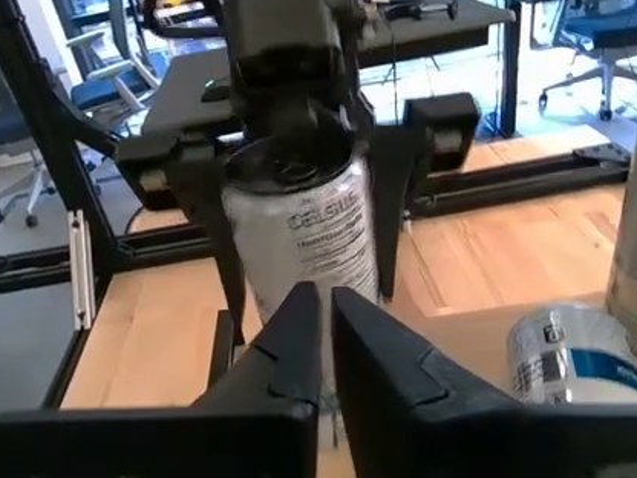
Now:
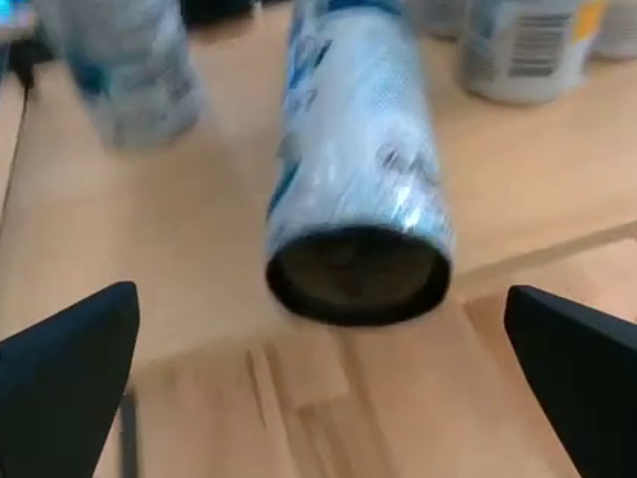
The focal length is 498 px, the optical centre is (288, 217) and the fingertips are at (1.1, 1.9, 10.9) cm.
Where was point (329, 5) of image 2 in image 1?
[575, 366]
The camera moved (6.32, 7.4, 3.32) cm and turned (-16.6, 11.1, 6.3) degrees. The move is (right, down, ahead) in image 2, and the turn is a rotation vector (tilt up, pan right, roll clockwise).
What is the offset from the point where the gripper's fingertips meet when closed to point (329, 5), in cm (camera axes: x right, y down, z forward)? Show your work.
Same point in image 1: (575, 366)
Lens distortion: small
Corrected for the turn = (575, 366) rotated by (16.6, -11.1, -6.3) degrees = (456, 188)
Shift in y = 188 - 5 = 183 px
Pixels from centre = 188 - 217 = -29 px
Depth = (focal length * move down - pixels from centre * move ahead) / shift = (498 * 7.4 - (-29) * 3.32) / 183 = (3685.2 - (-96.28)) / 183 = 3781.48 / 183 = 20.7 cm
Right of the camera = (x - centre x) * depth / focal length = (329 - 288) * 20.7 / 498 = 1.7 cm
Down from the camera = (y - centre y) * depth / focal length = (5 - 217) * 20.7 / 498 = -8.8 cm
Offset = (right, down, depth) - fingertips = (1.7, -8.8, 20.7) - (1.1, 1.9, 10.9) = (0.6, -10.7, 9.8) cm
Would the fingertips close on that exact spot? no
